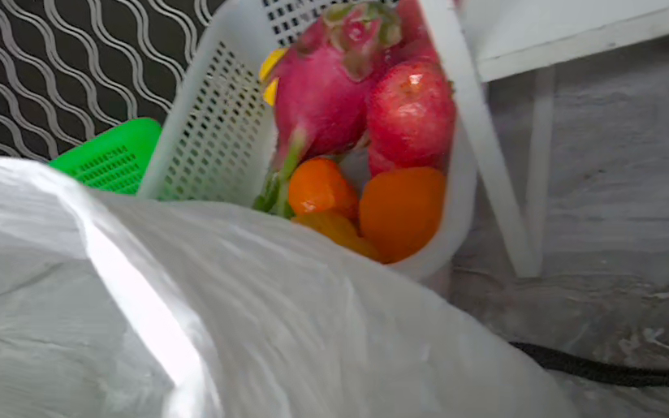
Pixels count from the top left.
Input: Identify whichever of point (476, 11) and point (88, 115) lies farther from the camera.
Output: Point (88, 115).
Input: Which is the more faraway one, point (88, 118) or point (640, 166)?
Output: Point (88, 118).
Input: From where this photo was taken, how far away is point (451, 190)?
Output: About 31.9 cm.
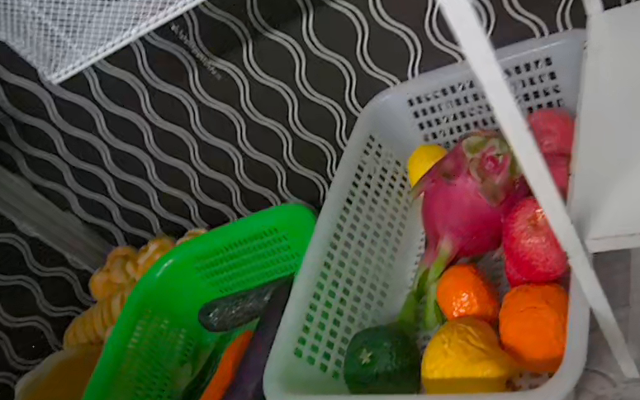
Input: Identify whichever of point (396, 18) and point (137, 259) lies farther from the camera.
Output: Point (137, 259).
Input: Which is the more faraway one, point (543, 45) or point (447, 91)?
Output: Point (447, 91).
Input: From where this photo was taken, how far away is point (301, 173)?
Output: About 75.2 cm.
